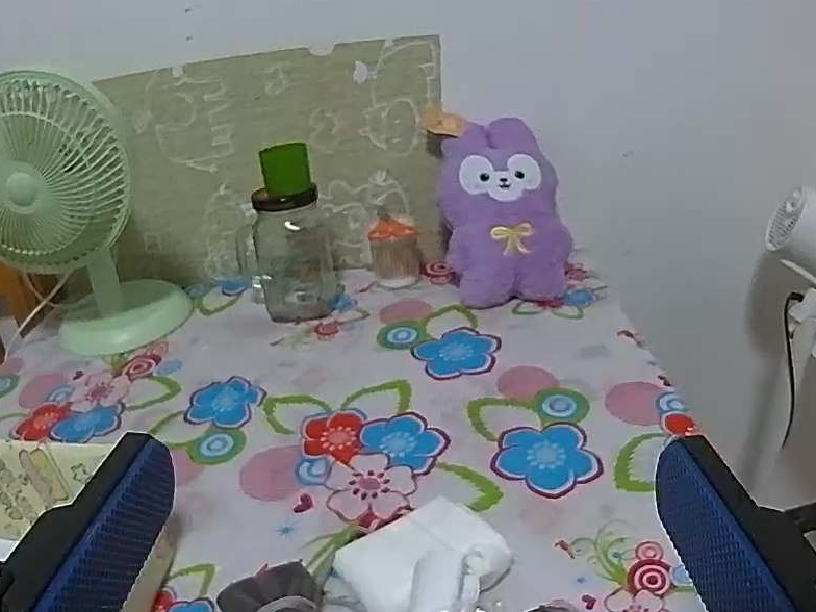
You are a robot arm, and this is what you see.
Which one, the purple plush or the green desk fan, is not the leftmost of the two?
the purple plush

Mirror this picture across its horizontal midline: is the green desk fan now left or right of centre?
left

